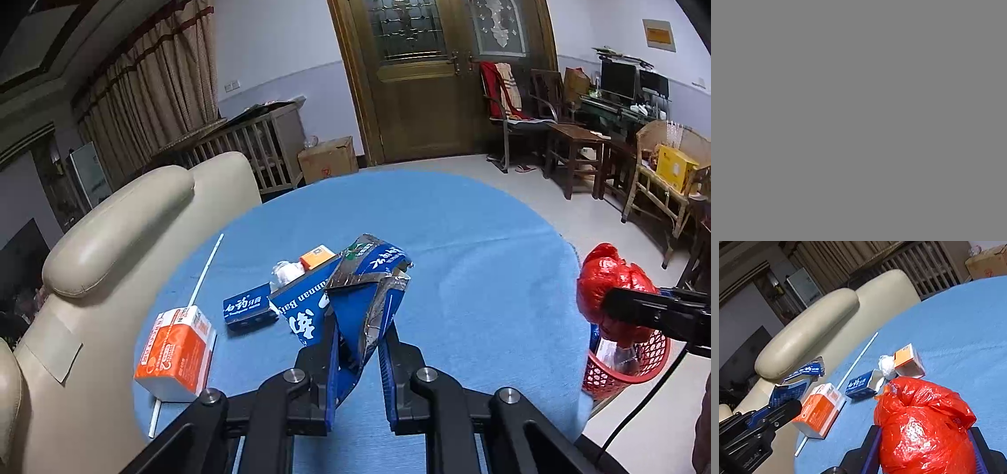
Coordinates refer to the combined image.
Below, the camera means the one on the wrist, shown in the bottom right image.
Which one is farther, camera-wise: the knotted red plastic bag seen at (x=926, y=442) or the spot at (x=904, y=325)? the spot at (x=904, y=325)
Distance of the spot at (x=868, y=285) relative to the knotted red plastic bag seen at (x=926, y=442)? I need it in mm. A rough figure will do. ~1053 millimeters
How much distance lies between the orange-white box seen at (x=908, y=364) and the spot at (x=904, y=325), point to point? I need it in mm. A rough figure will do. ~352 millimeters
